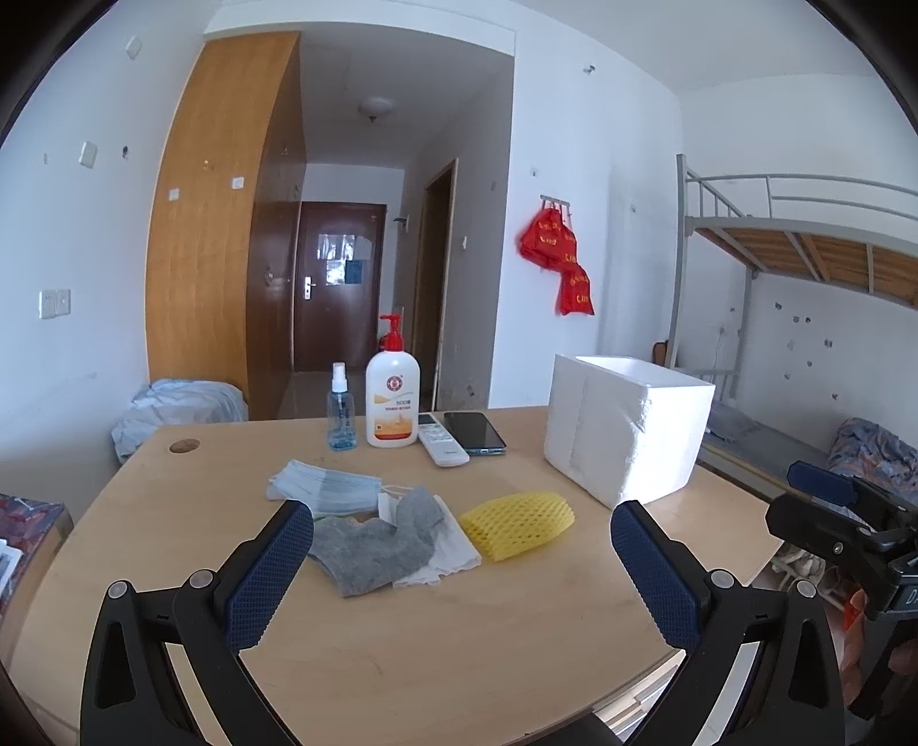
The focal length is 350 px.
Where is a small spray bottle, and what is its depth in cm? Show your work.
Pixel: (342, 436)
Edges: (336, 362), (342, 451)
Size in the image = sqrt((342 - 336)^2 + (451 - 362)^2) = 89 px
Actual size ≈ 13.1 cm
Distance = focal length * actual size / size in the image = 350 * 13.1 / 89 = 51.5 cm
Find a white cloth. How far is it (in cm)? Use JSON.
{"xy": [454, 552], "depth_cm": 30.9}
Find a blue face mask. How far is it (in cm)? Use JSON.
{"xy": [330, 493], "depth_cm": 32.0}
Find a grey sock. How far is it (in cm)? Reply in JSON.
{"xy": [371, 555], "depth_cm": 27.4}
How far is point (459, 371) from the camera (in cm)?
230.1
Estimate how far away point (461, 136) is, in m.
2.085
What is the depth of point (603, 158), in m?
1.732
